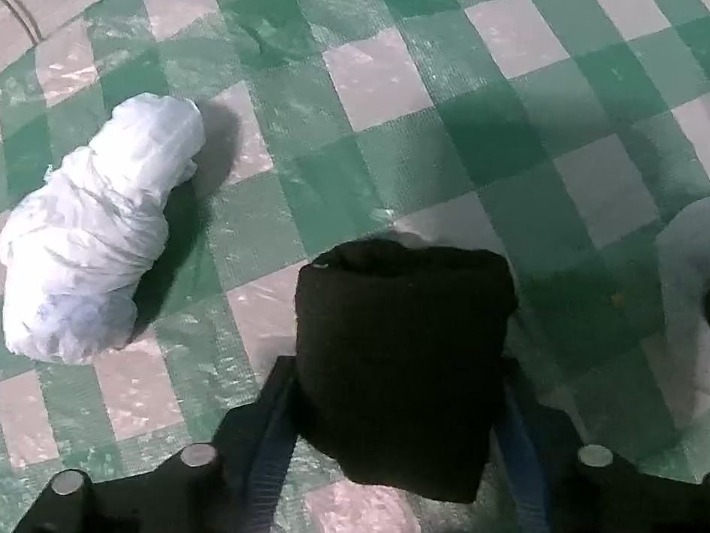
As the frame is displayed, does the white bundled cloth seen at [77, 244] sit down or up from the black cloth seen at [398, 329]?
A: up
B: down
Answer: A
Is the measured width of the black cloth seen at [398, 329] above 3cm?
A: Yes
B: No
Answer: A
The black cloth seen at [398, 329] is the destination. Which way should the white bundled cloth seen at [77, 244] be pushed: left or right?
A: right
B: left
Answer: A
